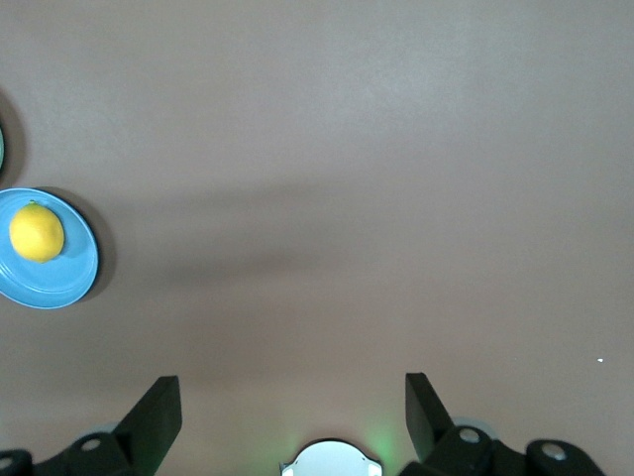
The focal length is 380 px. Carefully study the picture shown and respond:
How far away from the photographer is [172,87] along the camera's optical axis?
0.54m

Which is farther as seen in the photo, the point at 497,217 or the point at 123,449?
the point at 497,217

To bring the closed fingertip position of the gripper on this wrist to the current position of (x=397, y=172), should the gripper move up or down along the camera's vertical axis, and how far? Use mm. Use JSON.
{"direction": "up", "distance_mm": 159}

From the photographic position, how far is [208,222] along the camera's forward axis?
597mm

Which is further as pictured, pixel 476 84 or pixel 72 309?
pixel 72 309

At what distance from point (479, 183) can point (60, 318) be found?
72.4cm

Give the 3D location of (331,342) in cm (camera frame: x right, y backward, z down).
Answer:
(2.0, -64.6, 17.3)

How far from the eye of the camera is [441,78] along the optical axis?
525mm

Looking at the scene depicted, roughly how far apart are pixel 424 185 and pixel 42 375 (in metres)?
0.75

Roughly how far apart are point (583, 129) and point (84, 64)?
713mm

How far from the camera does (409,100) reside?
1.753ft

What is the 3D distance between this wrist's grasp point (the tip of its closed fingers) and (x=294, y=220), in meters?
0.44

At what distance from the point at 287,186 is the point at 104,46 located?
1.055ft

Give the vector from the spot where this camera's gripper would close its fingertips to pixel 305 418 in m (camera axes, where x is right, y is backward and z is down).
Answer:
(-0.014, -0.527, 0.265)

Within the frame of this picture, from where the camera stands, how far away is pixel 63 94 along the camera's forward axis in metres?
0.55

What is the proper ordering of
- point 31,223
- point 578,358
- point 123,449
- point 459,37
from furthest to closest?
point 578,358
point 31,223
point 459,37
point 123,449

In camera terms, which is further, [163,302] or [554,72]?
[163,302]

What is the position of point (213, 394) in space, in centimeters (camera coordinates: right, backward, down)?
(-19.0, -68.5, 27.7)

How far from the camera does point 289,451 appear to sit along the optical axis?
713 mm

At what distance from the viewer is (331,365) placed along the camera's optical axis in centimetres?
65.8

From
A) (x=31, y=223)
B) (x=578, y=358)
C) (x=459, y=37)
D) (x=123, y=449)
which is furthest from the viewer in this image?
(x=578, y=358)

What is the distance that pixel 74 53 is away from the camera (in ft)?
1.76

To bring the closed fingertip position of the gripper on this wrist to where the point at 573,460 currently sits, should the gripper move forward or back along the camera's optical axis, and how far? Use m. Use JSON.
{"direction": "back", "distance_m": 0.072}

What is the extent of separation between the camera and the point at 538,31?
19.82 inches

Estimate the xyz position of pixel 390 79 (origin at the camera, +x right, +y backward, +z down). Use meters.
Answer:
(0.099, -0.528, -0.221)

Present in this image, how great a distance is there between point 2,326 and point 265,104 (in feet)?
1.98

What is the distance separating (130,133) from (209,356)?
1.260 feet
